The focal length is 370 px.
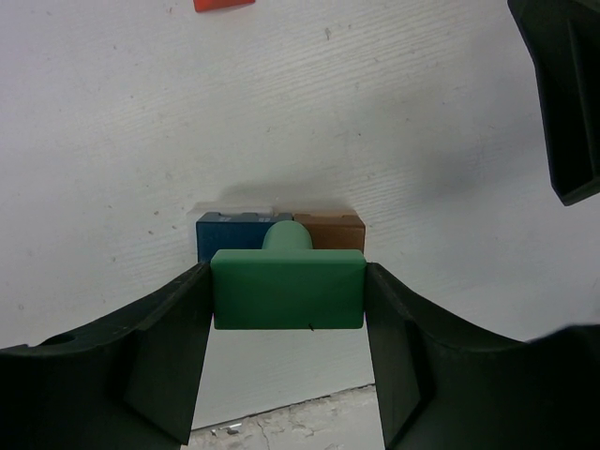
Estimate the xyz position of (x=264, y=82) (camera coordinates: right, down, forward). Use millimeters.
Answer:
(-29, -102, 257)

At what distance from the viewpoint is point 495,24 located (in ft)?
0.812

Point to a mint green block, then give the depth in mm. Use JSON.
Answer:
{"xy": [288, 292], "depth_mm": 140}

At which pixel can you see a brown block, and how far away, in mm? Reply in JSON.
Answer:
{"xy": [335, 231], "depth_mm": 231}

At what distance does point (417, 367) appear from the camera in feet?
0.241

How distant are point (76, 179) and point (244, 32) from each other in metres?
0.157

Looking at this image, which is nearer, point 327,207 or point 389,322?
point 389,322

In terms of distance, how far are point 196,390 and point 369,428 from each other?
25.1 cm

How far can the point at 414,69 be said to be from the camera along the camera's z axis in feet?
0.836

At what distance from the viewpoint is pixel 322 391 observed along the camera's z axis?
31.7 cm

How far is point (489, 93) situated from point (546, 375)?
10.53 inches

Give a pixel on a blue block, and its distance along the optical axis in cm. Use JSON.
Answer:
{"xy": [228, 232], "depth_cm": 22.7}

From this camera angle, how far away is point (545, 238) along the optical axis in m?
0.283

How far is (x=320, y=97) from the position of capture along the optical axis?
0.853 feet

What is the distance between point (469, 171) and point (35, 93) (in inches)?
12.14

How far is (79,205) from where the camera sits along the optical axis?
262 mm

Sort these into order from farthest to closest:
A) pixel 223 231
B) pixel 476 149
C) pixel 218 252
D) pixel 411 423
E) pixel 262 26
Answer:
pixel 476 149 → pixel 262 26 → pixel 223 231 → pixel 218 252 → pixel 411 423

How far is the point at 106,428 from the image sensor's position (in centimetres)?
7.2

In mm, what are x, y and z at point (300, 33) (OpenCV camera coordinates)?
(-4, -134, 249)

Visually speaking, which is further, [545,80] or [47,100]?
[47,100]
